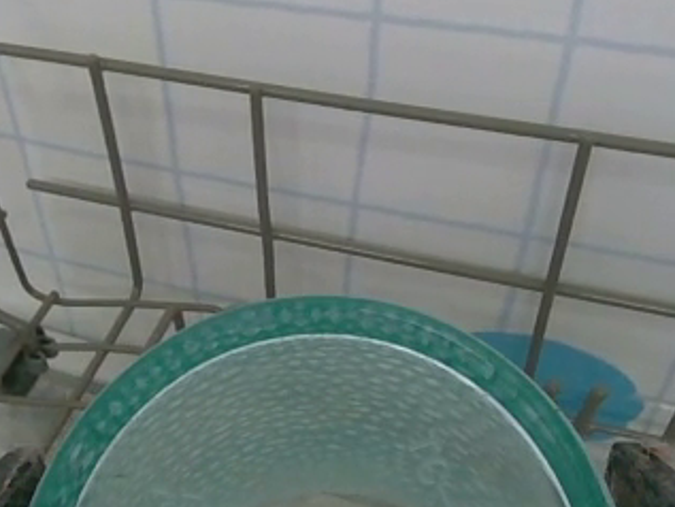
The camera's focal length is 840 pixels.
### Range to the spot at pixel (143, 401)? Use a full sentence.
In this image, the depth of the spot at pixel (143, 401) is roughly 0.080 meters.

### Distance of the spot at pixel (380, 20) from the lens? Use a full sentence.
The distance from the camera to the spot at pixel (380, 20) comes out to 0.269 meters.

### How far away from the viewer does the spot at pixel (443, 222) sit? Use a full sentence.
Looking through the camera, the spot at pixel (443, 222) is about 0.317 meters away.

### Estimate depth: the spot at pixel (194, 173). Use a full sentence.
In this image, the depth of the spot at pixel (194, 173) is roughly 0.339 meters.

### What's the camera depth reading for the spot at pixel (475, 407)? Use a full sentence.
From the viewpoint of this photo, the spot at pixel (475, 407) is 0.082 meters away.

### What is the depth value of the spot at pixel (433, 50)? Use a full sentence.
In this image, the depth of the spot at pixel (433, 50) is roughly 0.270 meters.

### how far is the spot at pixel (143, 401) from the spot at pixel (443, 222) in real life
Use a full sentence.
The distance of the spot at pixel (443, 222) from the spot at pixel (143, 401) is about 0.246 meters.

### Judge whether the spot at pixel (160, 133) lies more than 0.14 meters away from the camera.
yep

